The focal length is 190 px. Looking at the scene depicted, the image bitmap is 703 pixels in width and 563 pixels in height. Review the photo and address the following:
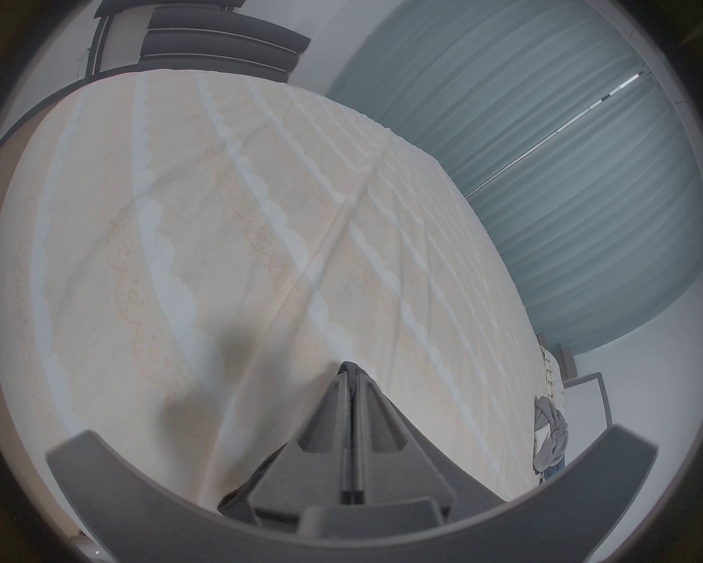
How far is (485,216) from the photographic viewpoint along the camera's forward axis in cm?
112.6

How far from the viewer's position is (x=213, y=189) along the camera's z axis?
103 mm

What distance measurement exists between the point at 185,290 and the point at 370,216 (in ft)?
0.59

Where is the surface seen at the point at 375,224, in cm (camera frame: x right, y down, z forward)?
(2.7, -6.2, 19.9)

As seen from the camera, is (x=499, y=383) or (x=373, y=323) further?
(x=499, y=383)

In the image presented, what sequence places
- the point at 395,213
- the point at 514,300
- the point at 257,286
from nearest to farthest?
the point at 257,286 < the point at 395,213 < the point at 514,300

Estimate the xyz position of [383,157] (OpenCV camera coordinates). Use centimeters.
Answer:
(6.9, -25.1, 33.7)

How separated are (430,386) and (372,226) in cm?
16.5

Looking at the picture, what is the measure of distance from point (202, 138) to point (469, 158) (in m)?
1.51

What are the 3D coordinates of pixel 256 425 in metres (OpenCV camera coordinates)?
(-0.043, 0.067, 0.070)

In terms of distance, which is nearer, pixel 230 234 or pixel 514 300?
pixel 230 234

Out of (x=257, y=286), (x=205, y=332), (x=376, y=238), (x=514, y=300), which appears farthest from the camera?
(x=514, y=300)

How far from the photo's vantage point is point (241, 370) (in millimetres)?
77

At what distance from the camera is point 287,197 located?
0.14 m

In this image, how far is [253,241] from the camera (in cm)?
10.8

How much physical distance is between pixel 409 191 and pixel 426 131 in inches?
51.57

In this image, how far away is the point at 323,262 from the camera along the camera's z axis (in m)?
0.13

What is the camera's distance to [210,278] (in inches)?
3.32

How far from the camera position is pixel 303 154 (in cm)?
18.2

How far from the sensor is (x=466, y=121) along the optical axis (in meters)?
0.93

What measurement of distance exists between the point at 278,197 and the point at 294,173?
0.04 metres

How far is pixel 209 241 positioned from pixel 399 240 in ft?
0.61

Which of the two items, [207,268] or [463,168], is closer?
[207,268]
